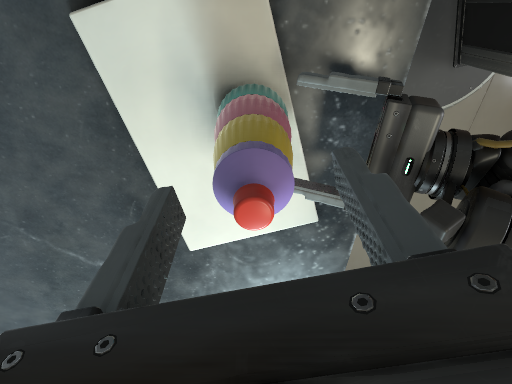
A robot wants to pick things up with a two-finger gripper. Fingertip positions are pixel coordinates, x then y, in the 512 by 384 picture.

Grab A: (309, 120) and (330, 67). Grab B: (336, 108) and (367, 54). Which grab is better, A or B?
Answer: B

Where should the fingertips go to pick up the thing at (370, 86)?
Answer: [[339, 100], [345, 60]]

